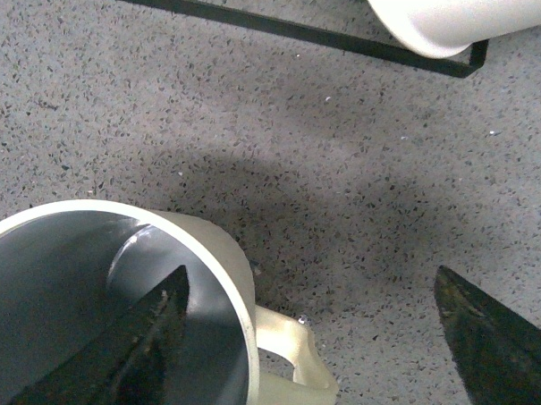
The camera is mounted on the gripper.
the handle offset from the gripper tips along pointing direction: 0.7 inches
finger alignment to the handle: 0.2 inches to the left / 1.9 inches down
